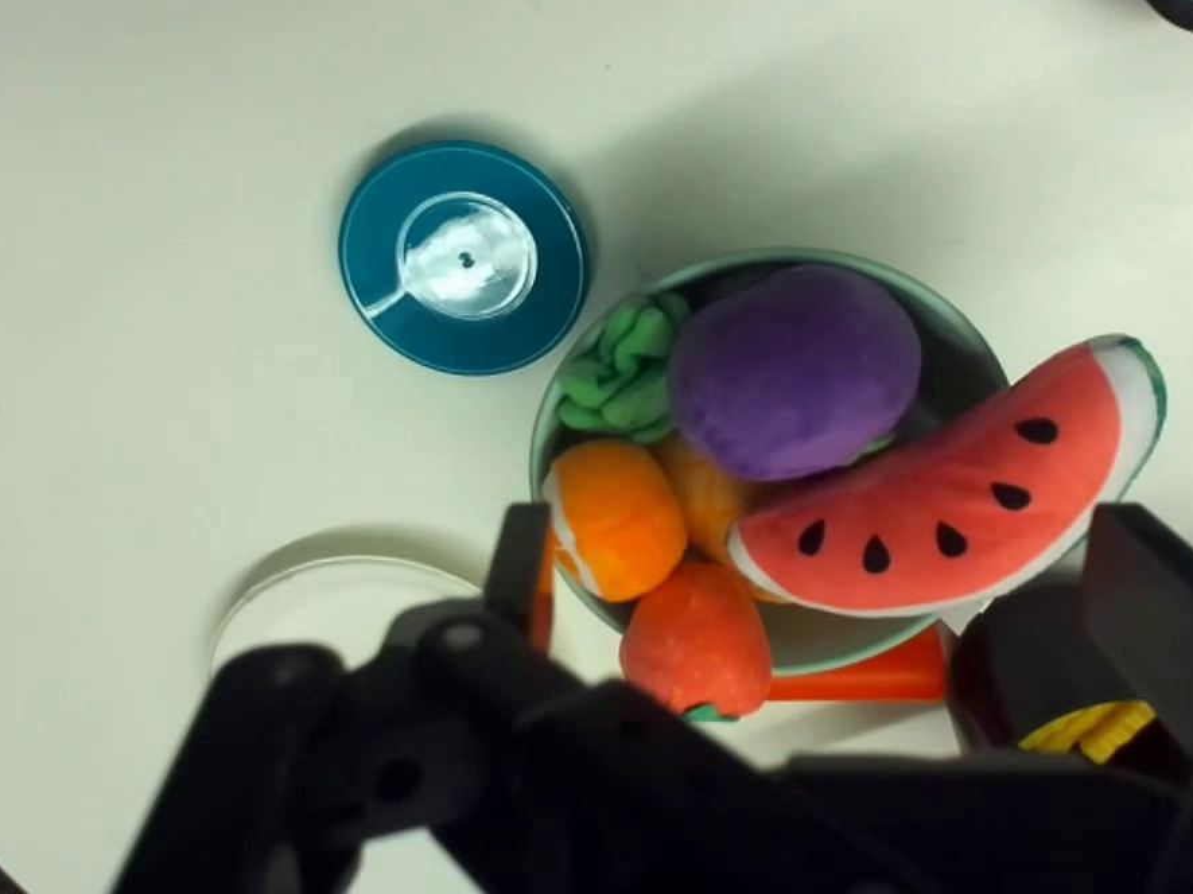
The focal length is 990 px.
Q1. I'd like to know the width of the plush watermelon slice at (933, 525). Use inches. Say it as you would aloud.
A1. Two inches

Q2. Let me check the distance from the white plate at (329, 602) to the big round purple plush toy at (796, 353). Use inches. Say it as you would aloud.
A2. Twelve inches

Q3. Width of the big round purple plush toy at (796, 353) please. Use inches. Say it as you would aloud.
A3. Three inches

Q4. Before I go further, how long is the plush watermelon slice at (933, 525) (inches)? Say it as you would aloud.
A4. Five inches

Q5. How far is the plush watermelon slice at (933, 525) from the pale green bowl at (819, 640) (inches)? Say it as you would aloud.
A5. Three inches

